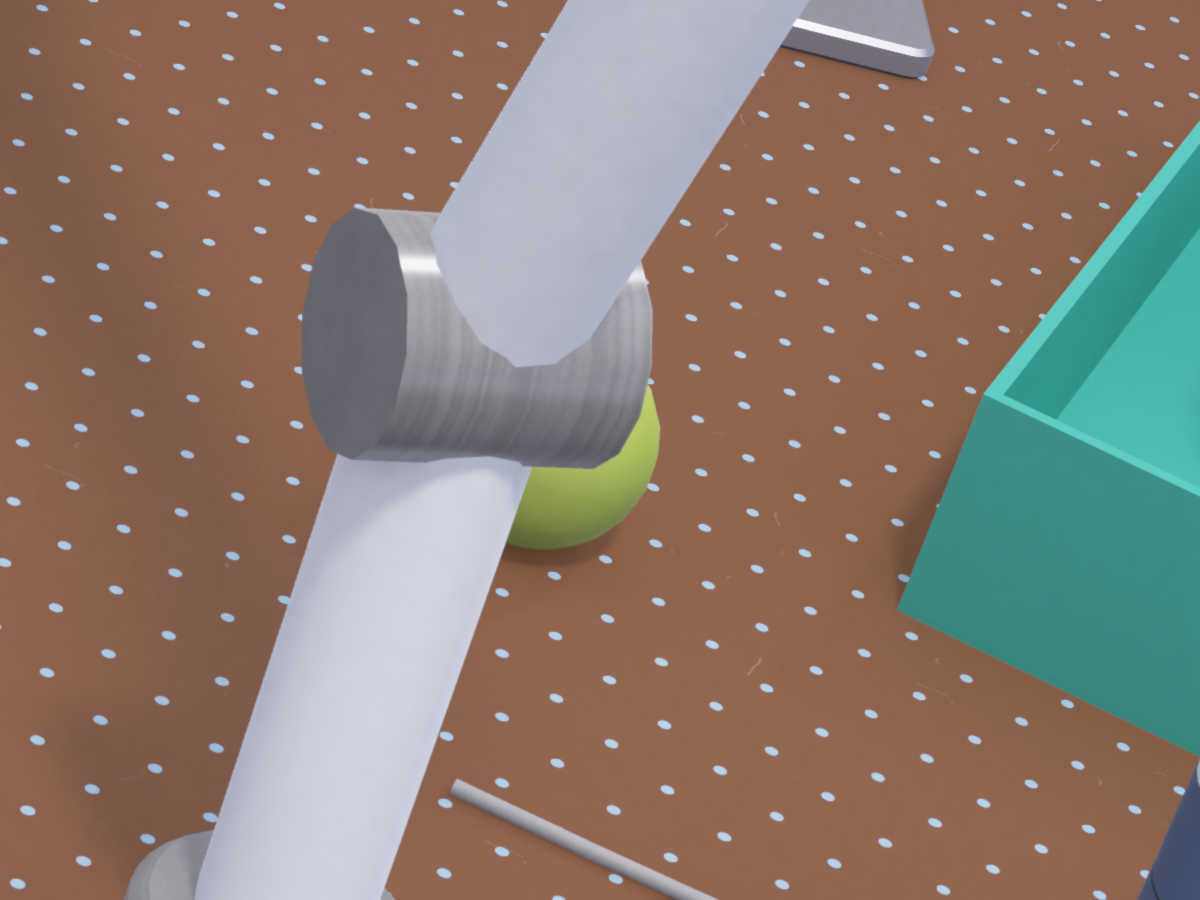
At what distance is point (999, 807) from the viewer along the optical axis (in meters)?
1.377

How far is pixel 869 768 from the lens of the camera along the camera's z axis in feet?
4.508

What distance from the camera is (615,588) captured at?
1.413 m

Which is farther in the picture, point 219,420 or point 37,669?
point 219,420

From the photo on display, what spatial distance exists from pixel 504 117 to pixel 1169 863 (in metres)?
0.285

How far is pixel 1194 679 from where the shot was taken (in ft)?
4.667

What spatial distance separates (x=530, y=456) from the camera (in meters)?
1.096

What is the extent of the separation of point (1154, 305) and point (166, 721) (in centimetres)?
47.9

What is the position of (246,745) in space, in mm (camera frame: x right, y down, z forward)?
(-80, 67, 1150)

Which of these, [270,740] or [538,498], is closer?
[270,740]

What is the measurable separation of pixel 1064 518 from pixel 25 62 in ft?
1.213

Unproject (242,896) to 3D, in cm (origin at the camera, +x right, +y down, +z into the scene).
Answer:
(-8.2, 10.2, 115.6)

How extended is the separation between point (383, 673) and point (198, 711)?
19.0 centimetres

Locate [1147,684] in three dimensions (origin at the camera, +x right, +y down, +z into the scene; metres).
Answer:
(0.154, 0.066, 1.428)

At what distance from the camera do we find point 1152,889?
1.224 metres

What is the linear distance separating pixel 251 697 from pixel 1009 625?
0.241 m

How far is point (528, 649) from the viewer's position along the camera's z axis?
137.3 centimetres

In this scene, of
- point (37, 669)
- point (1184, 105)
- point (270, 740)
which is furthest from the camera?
point (1184, 105)

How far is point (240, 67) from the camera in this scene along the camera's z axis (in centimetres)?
160.8

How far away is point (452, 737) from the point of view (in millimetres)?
1326

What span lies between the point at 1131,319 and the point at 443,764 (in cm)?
40.9

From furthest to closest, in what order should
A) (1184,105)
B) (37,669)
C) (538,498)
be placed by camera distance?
(1184,105) → (538,498) → (37,669)

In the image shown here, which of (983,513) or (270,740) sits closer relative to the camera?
(270,740)
